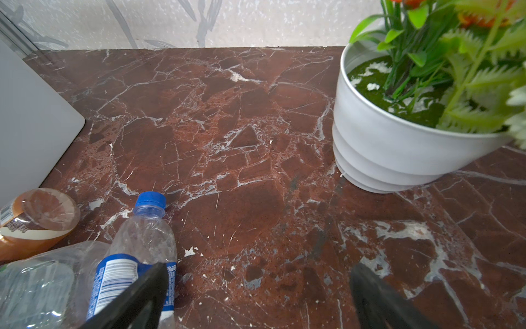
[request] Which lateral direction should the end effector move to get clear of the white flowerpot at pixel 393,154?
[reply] Left.
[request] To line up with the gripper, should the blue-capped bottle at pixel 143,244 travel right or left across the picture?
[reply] Right.
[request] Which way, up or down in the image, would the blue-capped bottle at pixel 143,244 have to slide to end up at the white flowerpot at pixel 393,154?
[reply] Up.
